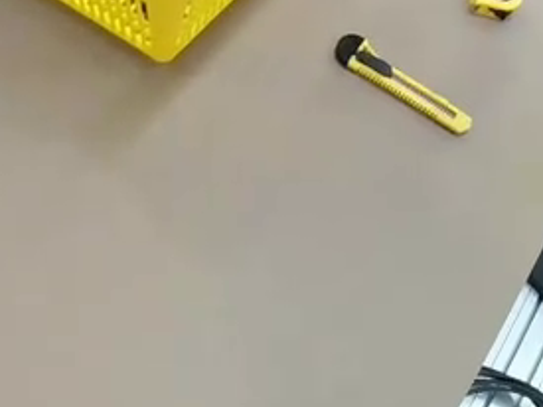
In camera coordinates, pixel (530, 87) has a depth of 27.4 in.
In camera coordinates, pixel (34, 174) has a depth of 22.3 in.
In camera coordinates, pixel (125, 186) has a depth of 22.6 in.
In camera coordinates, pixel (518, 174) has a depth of 25.5 in.
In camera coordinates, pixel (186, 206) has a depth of 22.7 in.
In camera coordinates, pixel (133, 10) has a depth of 21.8 in.
